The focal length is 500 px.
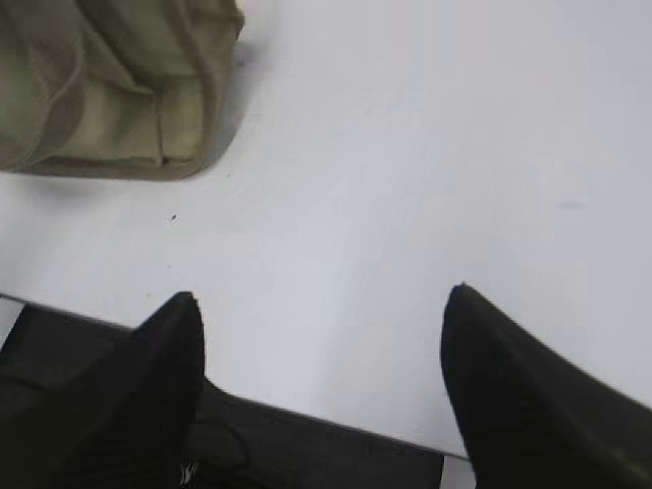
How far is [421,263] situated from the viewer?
1.160 feet

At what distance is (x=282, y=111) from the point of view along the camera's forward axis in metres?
0.412

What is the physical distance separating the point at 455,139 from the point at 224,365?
0.243 m

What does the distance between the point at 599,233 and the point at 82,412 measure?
1.210ft

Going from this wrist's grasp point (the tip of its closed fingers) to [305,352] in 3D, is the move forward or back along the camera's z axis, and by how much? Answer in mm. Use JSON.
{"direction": "forward", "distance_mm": 208}

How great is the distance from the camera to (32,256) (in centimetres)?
36.3

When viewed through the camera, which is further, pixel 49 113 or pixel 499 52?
pixel 499 52

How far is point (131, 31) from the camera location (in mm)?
287

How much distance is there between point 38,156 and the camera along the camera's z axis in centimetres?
31.2

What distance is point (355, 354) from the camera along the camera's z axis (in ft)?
1.075

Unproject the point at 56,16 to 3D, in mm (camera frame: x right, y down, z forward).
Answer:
(-140, -108, 260)

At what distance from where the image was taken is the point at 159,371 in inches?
3.64

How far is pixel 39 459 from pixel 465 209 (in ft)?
1.120

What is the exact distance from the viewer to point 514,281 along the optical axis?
1.138 ft

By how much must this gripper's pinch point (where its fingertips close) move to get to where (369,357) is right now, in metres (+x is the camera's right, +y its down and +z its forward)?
(0.028, 0.060, 0.206)

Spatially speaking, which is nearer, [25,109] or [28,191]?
[25,109]

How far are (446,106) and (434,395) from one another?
22.8 cm

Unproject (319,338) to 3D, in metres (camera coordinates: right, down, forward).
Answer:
(-0.006, 0.075, 0.333)

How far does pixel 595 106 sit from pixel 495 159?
0.099m

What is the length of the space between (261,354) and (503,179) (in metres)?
0.220

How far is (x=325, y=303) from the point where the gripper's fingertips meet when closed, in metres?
0.224

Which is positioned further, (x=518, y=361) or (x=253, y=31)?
(x=253, y=31)

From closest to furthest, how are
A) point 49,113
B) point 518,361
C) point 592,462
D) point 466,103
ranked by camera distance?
point 592,462 → point 518,361 → point 49,113 → point 466,103

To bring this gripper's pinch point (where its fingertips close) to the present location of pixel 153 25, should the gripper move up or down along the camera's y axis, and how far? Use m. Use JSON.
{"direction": "up", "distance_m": 0.139}

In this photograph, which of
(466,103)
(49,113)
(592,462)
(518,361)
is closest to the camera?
(592,462)

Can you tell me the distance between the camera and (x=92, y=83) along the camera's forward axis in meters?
0.303

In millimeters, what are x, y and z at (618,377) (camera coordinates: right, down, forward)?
(184, 96, 319)
